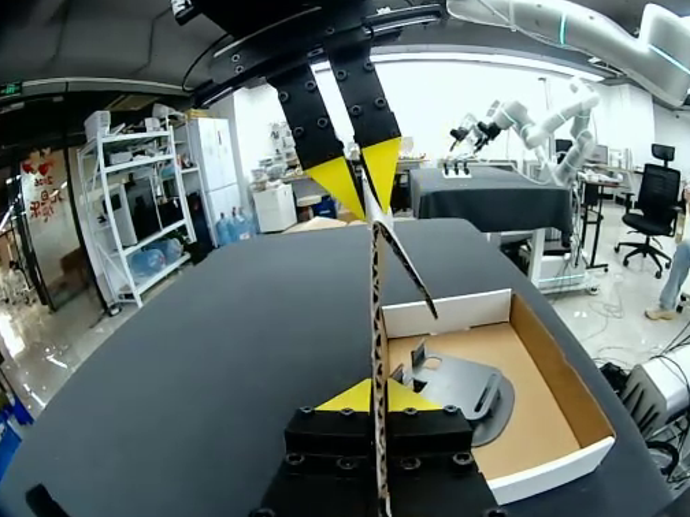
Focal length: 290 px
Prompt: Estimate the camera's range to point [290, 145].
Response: From where the picture was taken, point [290, 145] is about 4.84 m away.

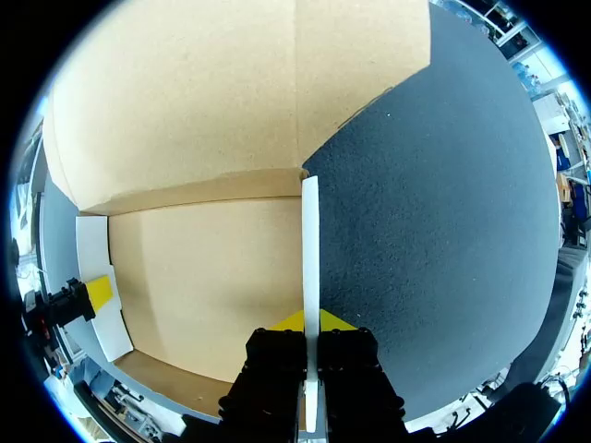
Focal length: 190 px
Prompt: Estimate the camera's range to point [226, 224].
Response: From where the picture was taken, point [226, 224] is about 0.10 m away.

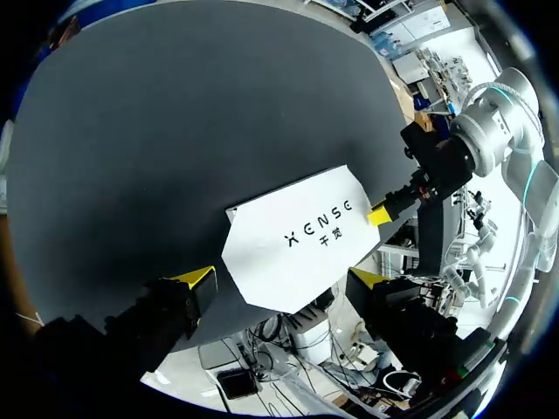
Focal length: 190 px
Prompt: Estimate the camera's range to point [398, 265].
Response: From where the picture was taken, point [398, 265] is about 1.43 m away.

